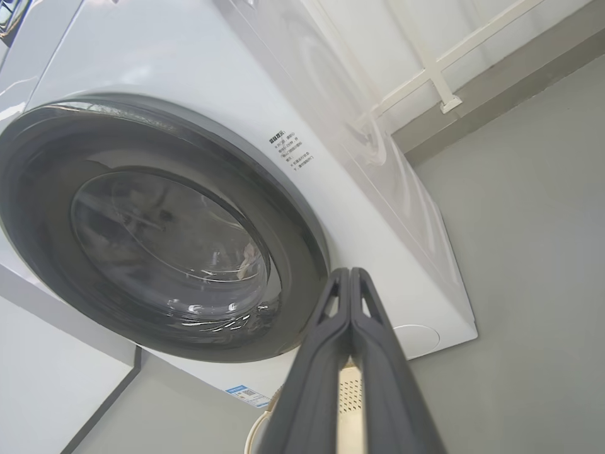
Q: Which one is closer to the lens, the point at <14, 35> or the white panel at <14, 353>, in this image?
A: The point at <14, 35>.
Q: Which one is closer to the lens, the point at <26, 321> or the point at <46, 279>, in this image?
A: The point at <46, 279>.
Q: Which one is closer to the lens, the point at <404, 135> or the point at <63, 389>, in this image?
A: The point at <404, 135>.
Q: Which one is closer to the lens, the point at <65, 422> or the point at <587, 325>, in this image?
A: The point at <587, 325>.
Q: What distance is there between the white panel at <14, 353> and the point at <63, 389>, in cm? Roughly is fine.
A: 26 centimetres.
